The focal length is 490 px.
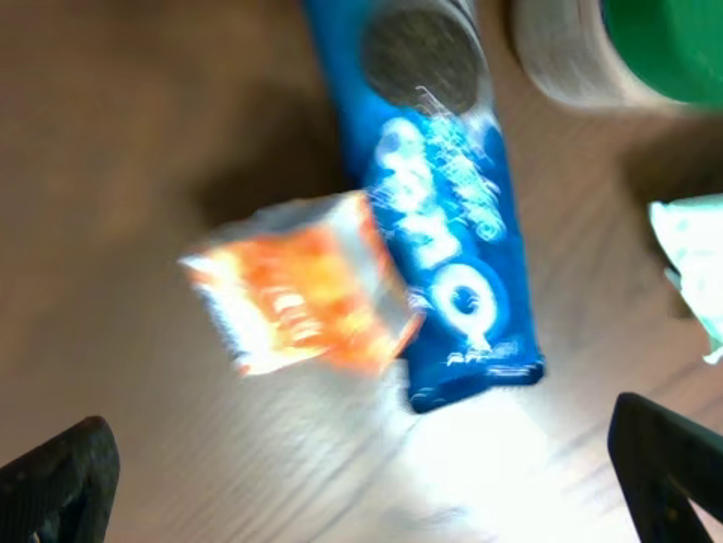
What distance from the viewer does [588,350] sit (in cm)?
23.9

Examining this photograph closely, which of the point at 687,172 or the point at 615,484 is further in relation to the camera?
the point at 615,484

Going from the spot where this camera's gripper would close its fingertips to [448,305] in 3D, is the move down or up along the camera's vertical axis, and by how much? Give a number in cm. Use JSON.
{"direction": "up", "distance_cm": 2.1}

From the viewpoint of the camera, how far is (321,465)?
0.242 metres

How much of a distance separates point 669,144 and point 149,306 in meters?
0.238

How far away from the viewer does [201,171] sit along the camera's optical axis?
0.649 feet

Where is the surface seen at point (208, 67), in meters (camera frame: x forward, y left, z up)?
(0.187, 0.059, 0.079)

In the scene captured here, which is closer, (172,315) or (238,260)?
(238,260)

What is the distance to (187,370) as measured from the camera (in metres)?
0.221

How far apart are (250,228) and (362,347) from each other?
0.059 meters

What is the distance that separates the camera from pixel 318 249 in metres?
0.169

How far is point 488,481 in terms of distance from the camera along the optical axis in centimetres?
25.5

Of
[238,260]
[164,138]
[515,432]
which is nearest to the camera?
[238,260]

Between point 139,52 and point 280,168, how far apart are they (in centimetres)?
6.8

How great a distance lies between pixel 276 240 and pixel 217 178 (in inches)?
2.03

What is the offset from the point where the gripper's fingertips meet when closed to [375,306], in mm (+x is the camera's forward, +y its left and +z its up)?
(87, -8, 21)

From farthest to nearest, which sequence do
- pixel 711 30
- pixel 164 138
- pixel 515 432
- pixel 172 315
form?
pixel 515 432
pixel 172 315
pixel 164 138
pixel 711 30

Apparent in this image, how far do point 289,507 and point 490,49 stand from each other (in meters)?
0.232

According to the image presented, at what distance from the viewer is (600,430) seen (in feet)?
0.829

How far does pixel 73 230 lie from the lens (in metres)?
0.198

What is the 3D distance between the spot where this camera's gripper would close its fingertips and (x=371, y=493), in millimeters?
174

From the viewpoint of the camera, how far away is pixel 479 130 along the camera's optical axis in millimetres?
178

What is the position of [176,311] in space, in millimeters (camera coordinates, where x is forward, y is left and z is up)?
(213, 81, -18)

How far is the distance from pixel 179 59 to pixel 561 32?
13.8cm

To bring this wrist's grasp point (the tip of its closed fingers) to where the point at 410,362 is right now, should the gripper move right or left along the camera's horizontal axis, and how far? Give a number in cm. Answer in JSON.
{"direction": "right", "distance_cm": 2.3}

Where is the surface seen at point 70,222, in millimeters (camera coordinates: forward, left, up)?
(197, 120, 20)

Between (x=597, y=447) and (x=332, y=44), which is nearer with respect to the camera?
(x=332, y=44)
